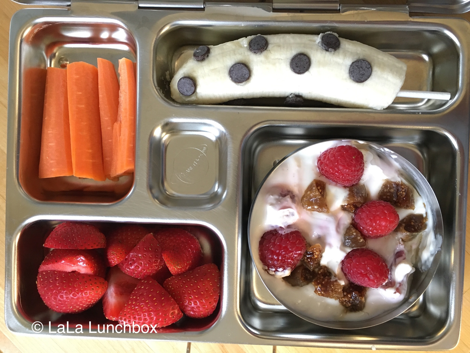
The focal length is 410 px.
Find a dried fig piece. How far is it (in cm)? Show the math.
Pixel: (397, 194)
Endpoints: (381, 187), (414, 203)
Size in the image = √((414 − 381)² + (203 − 187)²) = 37 px
True size ≈ 1.8 cm
Distance from the camera = focal length × true size ÷ size in the image = 410 × 1.8 ÷ 37 = 19.9 cm
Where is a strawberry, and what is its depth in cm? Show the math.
Pixel: (70, 290)
Endpoints: (38, 288), (104, 292)
Size in the image = √((104 − 38)² + (292 − 288)²) = 66 px
True size ≈ 3.4 cm
Distance from the camera = focal length × true size ÷ size in the image = 410 × 3.4 ÷ 66 = 21.1 cm
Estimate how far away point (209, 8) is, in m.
0.226
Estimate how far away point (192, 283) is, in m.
0.218
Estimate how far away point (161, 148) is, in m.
0.238
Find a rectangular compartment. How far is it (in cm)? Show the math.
Pixel: (383, 37)
Endpoints: (155, 44), (456, 60)
Size in the image = √((456 − 155)² + (60 − 44)²) = 301 px
True size ≈ 17.1 cm
Distance from the camera = focal length × true size ÷ size in the image = 410 × 17.1 ÷ 301 = 23.3 cm
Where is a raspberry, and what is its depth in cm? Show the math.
Pixel: (342, 165)
Endpoints: (318, 160), (363, 169)
Size in the image = √((363 − 318)² + (169 − 160)²) = 46 px
True size ≈ 2.2 cm
Distance from the camera = focal length × true size ÷ size in the image = 410 × 2.2 ÷ 46 = 19.6 cm
